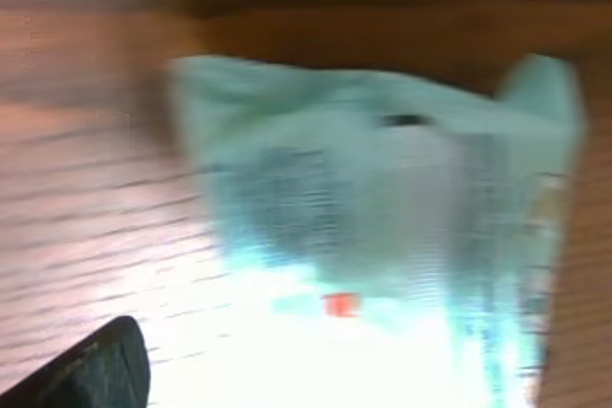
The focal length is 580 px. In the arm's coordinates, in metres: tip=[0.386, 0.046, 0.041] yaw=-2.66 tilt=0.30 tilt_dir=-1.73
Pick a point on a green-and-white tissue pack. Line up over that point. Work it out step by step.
Green-and-white tissue pack: pixel (385, 176)
Spot straight below the gripper: (339, 251)
Offset right in the image: about 0.011 m
Offset up in the image: about 0.019 m
Image right, in the arm's axes = (cos(yaw), sin(yaw)) = (cos(-2.66), sin(-2.66)) = (-0.886, -0.463)
Image up, in the arm's axes = (-sin(yaw), cos(yaw)) = (0.463, -0.886)
Move = offset right * image right + offset up * image up = 0.011 * (-0.886, -0.463) + 0.019 * (0.463, -0.886) = (-0.001, -0.022) m
Goal = tip + move = (0.386, 0.046) + (-0.001, -0.022) = (0.385, 0.024) m
Length of the move = sqrt((-0.001)^2 + (-0.022)^2) = 0.022 m
Lined up before the move (within 0.02 m)? 0.022 >= 0.02, so no
